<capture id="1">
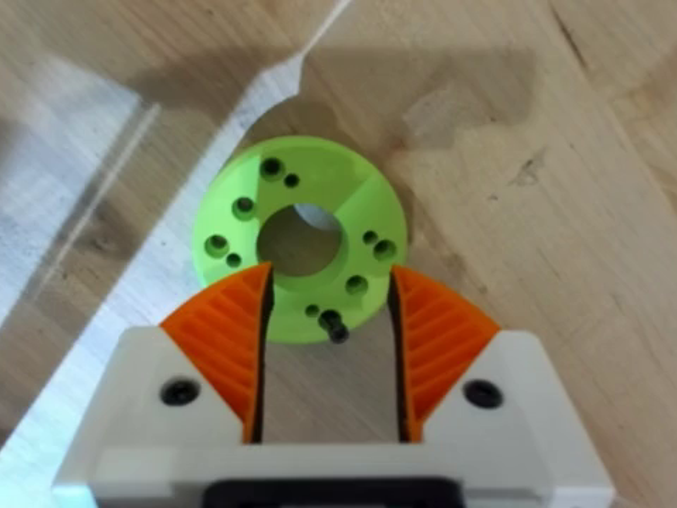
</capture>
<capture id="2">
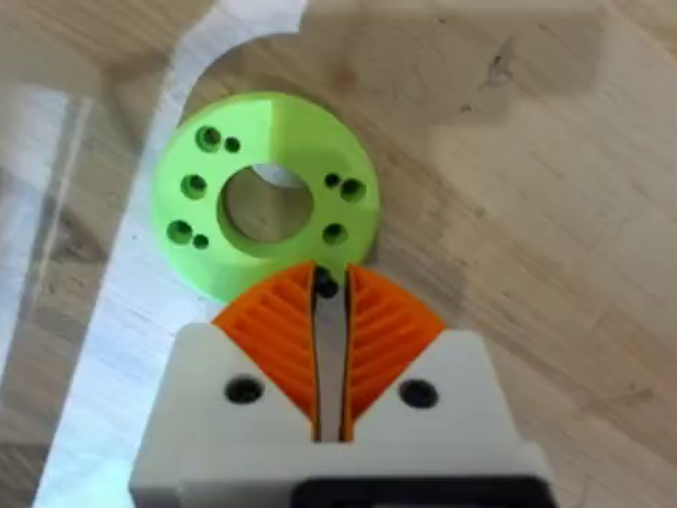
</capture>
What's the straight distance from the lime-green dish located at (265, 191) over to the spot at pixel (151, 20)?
around 7.8 cm
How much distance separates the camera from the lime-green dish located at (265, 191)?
around 21.5 cm
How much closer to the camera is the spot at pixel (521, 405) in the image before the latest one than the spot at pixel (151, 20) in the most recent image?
7.7 cm
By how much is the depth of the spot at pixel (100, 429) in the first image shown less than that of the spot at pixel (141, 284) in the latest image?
12.2 cm
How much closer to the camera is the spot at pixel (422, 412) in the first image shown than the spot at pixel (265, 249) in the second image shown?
8.4 cm
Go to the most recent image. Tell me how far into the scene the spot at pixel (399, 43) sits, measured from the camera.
around 20.2 cm
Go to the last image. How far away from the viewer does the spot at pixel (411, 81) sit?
around 20.7 cm
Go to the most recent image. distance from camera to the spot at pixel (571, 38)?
around 20.7 cm
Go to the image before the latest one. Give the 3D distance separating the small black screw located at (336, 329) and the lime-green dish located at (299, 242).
around 4.2 cm
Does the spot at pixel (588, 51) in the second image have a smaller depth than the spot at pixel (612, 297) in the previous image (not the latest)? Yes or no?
yes
